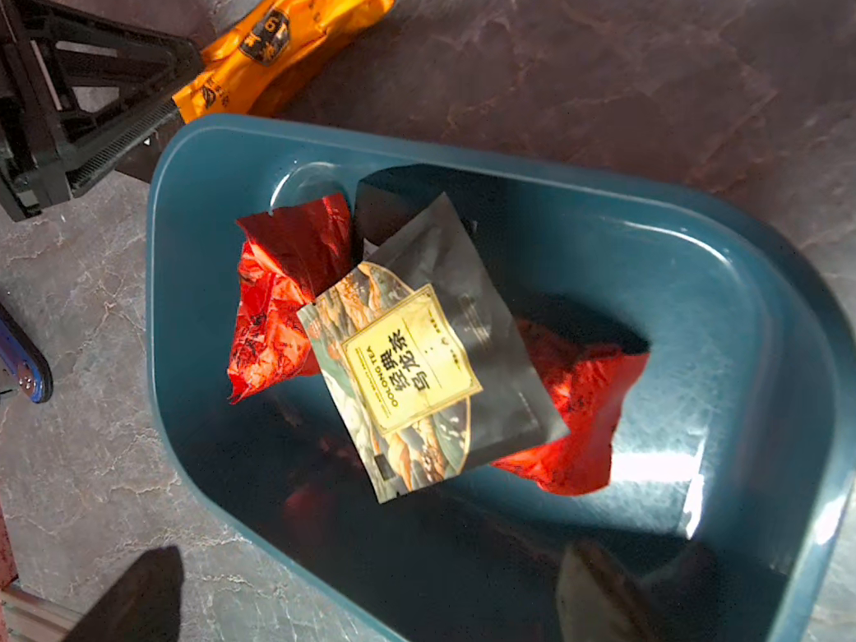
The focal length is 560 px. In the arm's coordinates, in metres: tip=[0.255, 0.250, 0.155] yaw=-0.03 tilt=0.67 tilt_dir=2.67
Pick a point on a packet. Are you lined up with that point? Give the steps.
Packet: at (437, 391)
Spot straight below the gripper: (544, 396)
Gap right in the image: about -0.037 m
Gap up in the image: about -0.008 m
Image right, in the arm's axes = (cos(yaw), sin(yaw)) = (cos(-0.03), sin(-0.03)) = (1.000, -0.030)
Image up, in the arm's axes = (-sin(yaw), cos(yaw)) = (0.030, 1.000)
Move = gap right * image right + gap up * image up = -0.037 * (1.000, -0.030) + (-0.008) * (0.030, 1.000) = (-0.037, -0.007) m
Target = tip + move = (0.255, 0.250) + (-0.037, -0.007) = (0.218, 0.243) m
Distance to move = sqrt((-0.037)^2 + (-0.007)^2) = 0.038 m
Lined up (within 0.02 m)? 0.038 >= 0.02, so no
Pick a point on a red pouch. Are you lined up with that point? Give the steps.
Red pouch: at (300, 241)
Spot straight below the gripper: (544, 396)
Gap right in the image: about -0.108 m
Gap up in the image: about 0.033 m
Image right, in the arm's axes = (cos(yaw), sin(yaw)) = (cos(-0.03), sin(-0.03)) = (1.000, -0.030)
Image up, in the arm's axes = (-sin(yaw), cos(yaw)) = (0.030, 1.000)
Move = gap right * image right + gap up * image up = -0.108 * (1.000, -0.030) + 0.033 * (0.030, 1.000) = (-0.107, 0.036) m
Target = tip + move = (0.255, 0.250) + (-0.107, 0.036) = (0.148, 0.286) m
Distance to move = sqrt((-0.107)^2 + 0.036^2) = 0.113 m
Lined up (within 0.02 m)? 0.113 >= 0.02, so no
